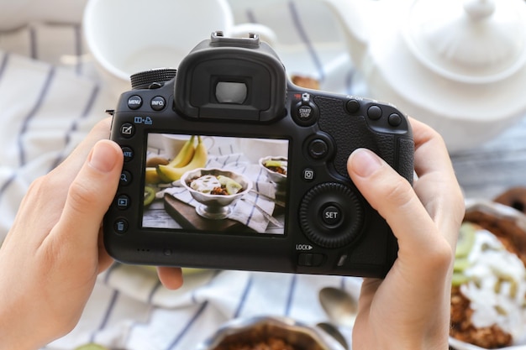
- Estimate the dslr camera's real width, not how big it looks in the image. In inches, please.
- ~6.4 inches
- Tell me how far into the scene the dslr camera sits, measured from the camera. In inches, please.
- ~20.4 inches
